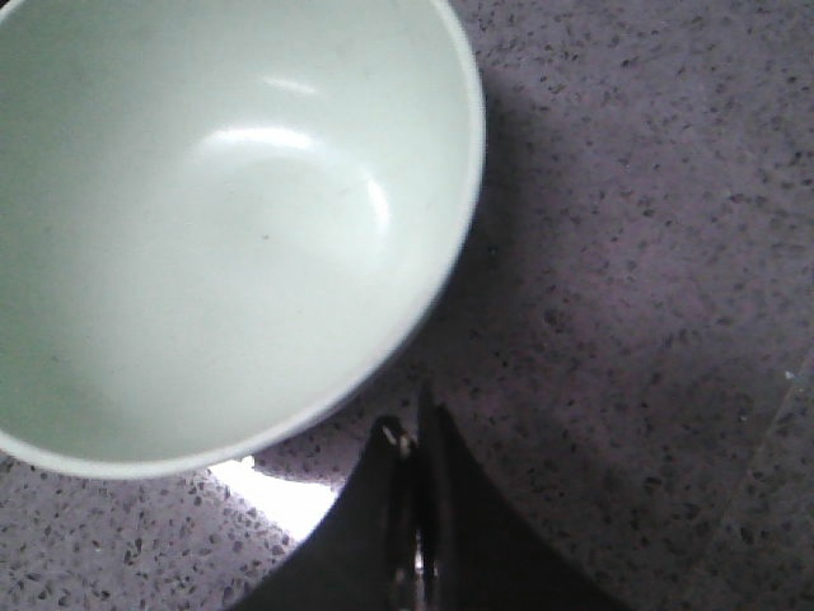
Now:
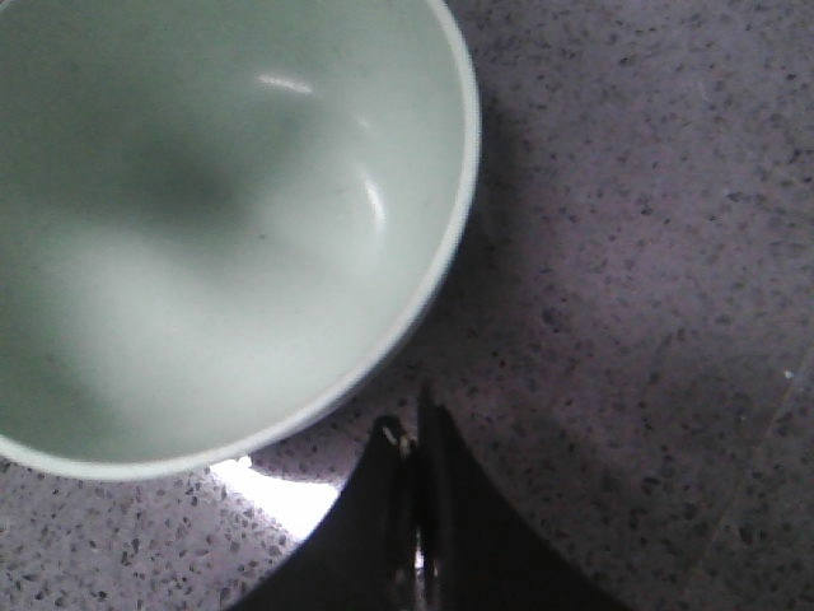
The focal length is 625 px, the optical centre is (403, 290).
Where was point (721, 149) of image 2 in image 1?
[722, 151]
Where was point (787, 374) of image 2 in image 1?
[788, 375]
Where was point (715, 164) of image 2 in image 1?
[716, 166]
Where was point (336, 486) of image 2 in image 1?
[338, 486]
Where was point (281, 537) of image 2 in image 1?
[284, 537]
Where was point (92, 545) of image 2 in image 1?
[95, 545]
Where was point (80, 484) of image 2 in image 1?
[84, 483]
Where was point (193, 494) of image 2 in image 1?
[197, 494]
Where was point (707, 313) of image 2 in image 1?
[708, 314]
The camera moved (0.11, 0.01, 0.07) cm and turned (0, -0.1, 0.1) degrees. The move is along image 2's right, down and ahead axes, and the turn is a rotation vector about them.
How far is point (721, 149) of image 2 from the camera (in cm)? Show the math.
In image 1: (722, 151)
Lens distortion: small
With the camera's turn undone = (722, 151) rotated by (0, 0.1, -0.1) degrees = (723, 150)
Disparity in x = 723 - 721 = 2 px, too small to triangulate
Depth by eye: about 17.2 cm
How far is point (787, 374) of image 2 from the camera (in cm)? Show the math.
In image 1: (788, 375)
Lens distortion: small
With the camera's turn undone = (788, 375) rotated by (0, 0.1, -0.1) degrees = (790, 374)
Disparity in x = 790 - 787 = 3 px, too small to triangulate
Depth by eye: about 15.2 cm
